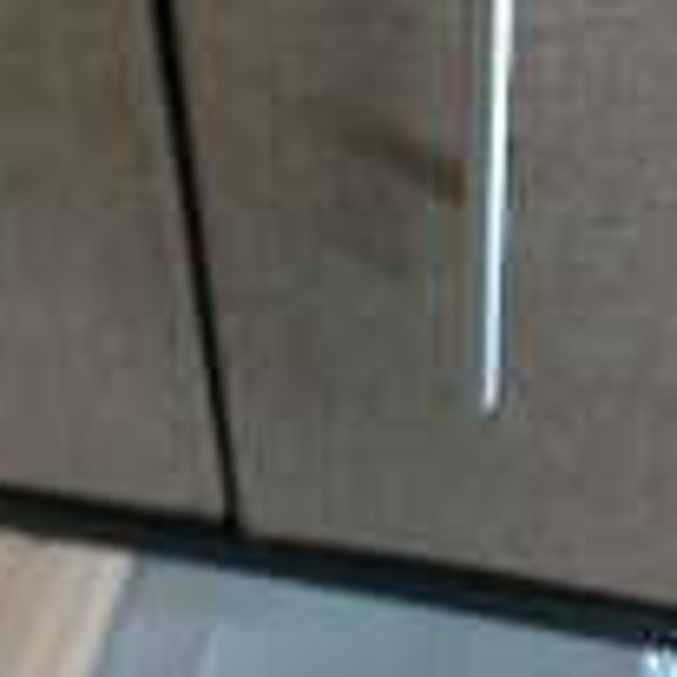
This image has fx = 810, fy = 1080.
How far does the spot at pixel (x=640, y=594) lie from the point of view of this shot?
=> around 31.5 cm
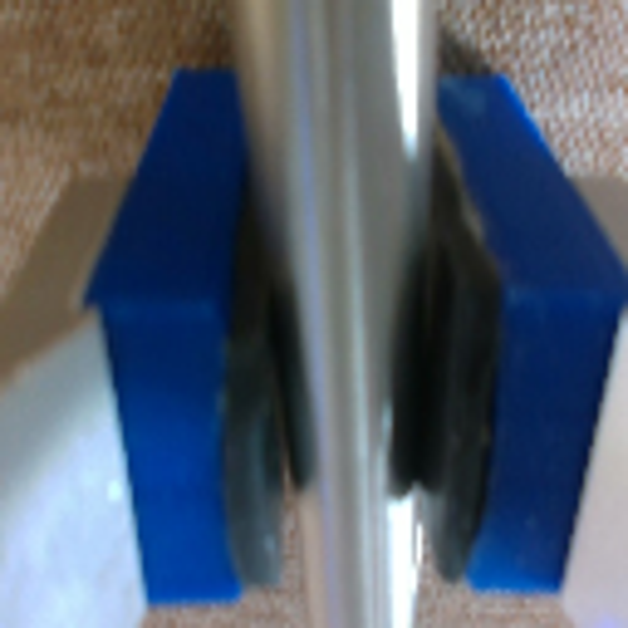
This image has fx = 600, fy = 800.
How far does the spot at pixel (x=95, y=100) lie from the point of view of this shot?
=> around 7.2 cm
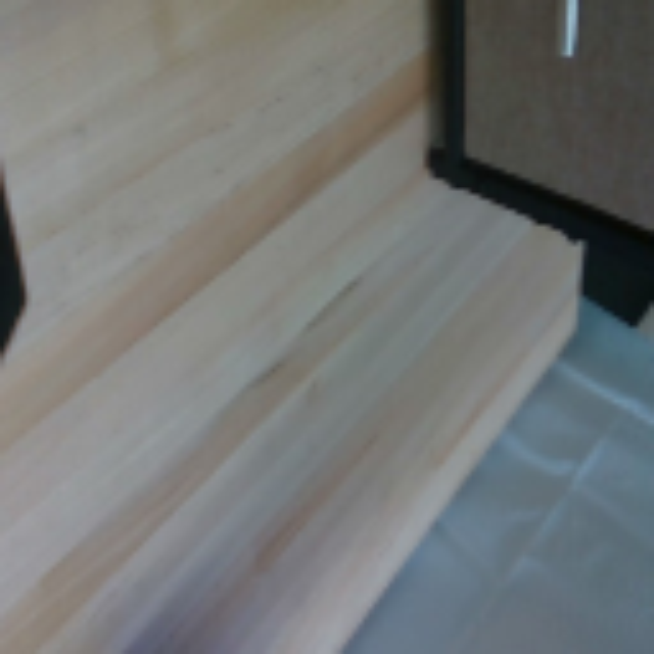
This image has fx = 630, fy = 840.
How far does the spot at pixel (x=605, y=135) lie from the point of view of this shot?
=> around 45.2 cm
